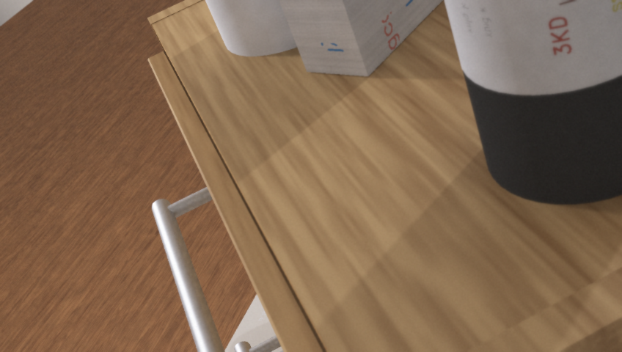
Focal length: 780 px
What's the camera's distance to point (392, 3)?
about 34.0 centimeters
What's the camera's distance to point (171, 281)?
about 259.3 centimeters
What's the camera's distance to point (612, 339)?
about 19.7 centimeters
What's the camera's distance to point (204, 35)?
about 43.8 centimeters
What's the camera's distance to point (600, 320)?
about 19.6 centimeters
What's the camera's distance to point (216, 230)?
about 273.7 centimeters
